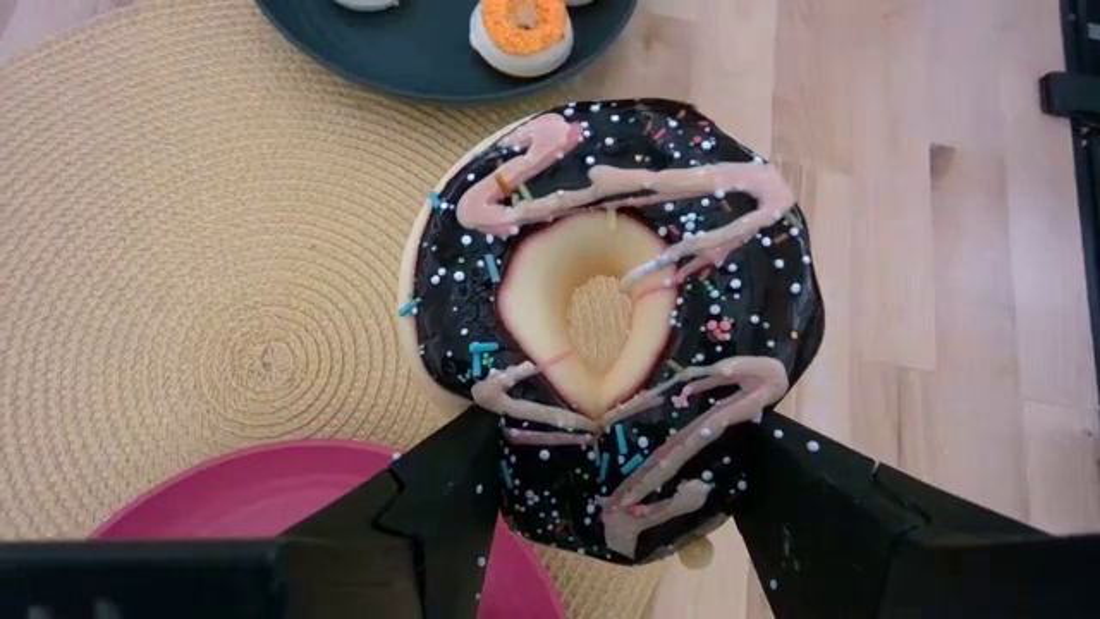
* **the donut located at <612, 189> physical width:** 6.1 cm
* **the donut located at <612, 189> distance from viewpoint:** 9.1 cm
* **the black plate located at <399, 50> distance from lens:** 26.6 cm
